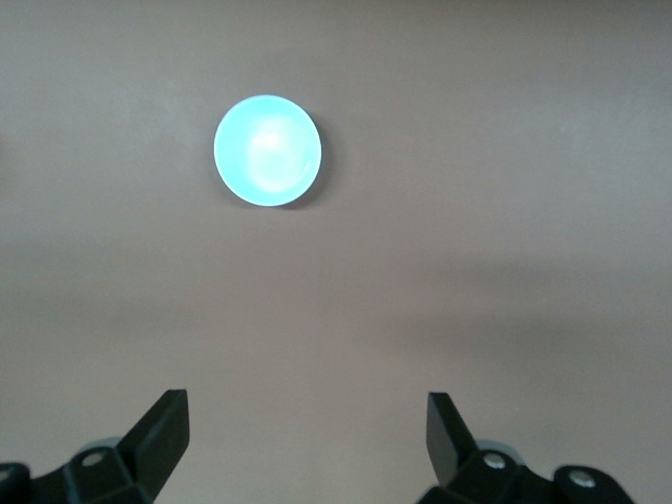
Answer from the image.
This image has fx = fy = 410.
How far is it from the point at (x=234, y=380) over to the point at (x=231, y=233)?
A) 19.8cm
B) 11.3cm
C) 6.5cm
A) 19.8cm
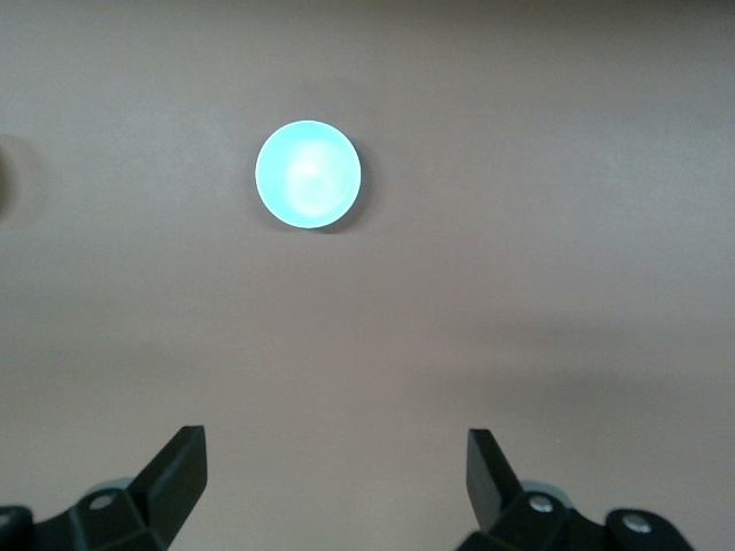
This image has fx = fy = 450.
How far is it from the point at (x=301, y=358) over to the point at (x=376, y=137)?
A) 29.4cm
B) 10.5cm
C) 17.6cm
A) 29.4cm
